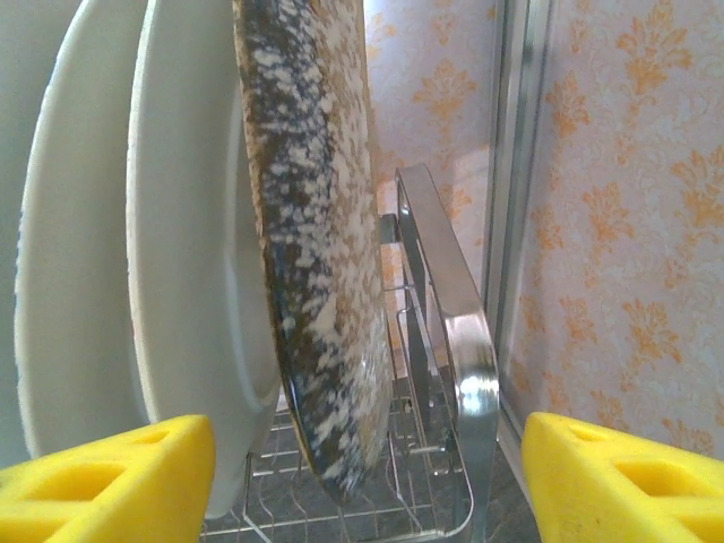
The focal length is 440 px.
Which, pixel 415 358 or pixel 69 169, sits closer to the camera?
pixel 69 169

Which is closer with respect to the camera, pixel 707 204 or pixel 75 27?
pixel 75 27

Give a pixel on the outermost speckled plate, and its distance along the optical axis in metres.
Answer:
[317, 260], 0.092 metres

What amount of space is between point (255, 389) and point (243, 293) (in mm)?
43

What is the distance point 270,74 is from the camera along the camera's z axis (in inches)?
3.29

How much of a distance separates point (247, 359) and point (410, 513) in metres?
0.396

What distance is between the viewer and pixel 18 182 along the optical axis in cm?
14.3

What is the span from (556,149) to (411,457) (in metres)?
0.373

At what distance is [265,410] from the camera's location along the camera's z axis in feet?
0.625

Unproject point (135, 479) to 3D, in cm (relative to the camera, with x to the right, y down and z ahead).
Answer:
(-3.4, 3.1, 6.5)

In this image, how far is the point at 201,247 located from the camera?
0.416ft

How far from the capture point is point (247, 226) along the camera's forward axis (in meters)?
0.156

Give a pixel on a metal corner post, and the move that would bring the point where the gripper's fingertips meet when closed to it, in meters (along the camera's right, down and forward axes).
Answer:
(515,170), offset (0.146, -0.131, 0.340)

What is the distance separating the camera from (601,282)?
1.241 ft

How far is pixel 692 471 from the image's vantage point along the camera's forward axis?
0.067m

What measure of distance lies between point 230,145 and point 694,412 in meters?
0.353

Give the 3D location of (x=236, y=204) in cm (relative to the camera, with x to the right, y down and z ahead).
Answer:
(-4.3, -2.1, 14.7)

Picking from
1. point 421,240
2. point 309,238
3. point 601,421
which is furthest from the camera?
point 601,421

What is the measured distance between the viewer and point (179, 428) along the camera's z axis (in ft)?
0.268
